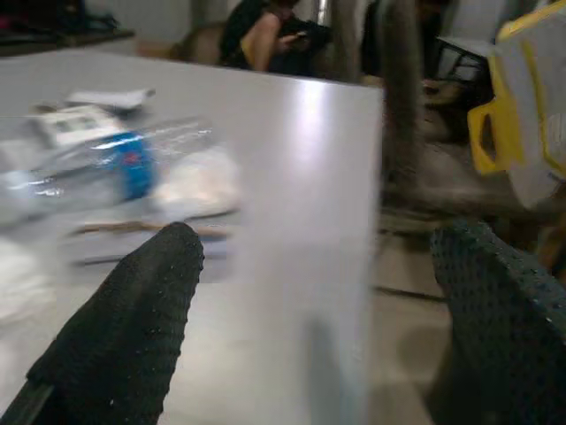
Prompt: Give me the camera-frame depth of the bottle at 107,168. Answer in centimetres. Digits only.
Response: 27.7

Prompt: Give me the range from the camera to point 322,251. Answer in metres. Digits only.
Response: 0.259

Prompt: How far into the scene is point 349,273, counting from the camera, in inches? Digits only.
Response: 9.5

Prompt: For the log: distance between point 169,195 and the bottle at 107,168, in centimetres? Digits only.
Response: 5.6

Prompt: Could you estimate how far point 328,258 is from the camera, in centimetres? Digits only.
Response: 25.2

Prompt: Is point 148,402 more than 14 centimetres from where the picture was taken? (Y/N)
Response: N

